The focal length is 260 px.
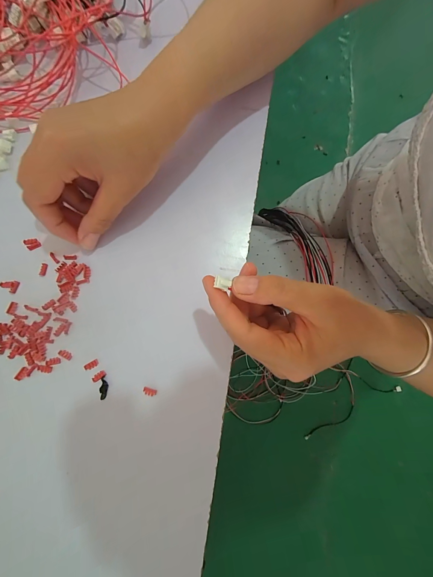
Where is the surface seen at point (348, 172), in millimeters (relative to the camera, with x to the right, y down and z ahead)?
(233, -204, 460)

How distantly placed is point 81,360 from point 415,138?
0.35 meters

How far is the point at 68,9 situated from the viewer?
262 mm

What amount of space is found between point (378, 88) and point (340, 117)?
9.04 inches

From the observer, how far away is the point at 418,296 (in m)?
0.36

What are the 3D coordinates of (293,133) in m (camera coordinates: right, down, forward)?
(0.350, -0.705, 1.192)

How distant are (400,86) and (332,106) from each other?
1.137 ft

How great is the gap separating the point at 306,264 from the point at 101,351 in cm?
30.3

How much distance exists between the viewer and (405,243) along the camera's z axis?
13.05 inches

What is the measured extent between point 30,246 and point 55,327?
7.8cm

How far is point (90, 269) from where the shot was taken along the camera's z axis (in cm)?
23.0

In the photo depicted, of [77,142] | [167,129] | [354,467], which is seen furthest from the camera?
[354,467]

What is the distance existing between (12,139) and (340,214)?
18.31 inches

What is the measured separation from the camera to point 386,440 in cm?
127.5

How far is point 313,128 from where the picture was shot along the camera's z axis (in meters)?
1.21

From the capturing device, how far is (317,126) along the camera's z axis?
3.990ft

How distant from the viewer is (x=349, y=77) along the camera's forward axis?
3.977ft

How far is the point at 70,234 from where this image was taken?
0.22 m

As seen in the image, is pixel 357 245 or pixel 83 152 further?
pixel 357 245

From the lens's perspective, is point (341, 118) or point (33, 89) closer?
point (33, 89)

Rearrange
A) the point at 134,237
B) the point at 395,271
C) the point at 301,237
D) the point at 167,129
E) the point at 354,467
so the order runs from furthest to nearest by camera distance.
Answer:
the point at 354,467 > the point at 301,237 > the point at 395,271 > the point at 134,237 > the point at 167,129

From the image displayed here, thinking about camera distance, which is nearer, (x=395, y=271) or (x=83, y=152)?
(x=83, y=152)

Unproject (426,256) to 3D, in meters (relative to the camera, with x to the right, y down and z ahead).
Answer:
(0.196, -0.030, 0.244)
